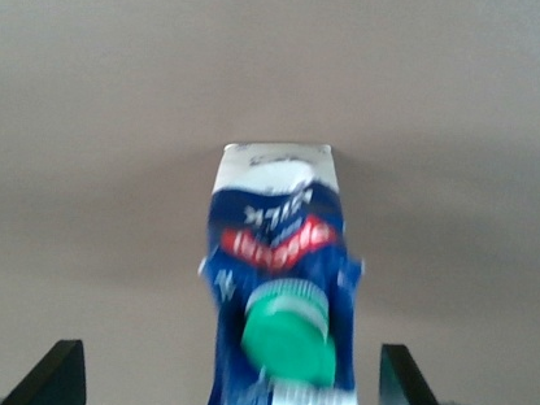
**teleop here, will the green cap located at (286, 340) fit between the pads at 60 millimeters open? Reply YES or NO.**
YES

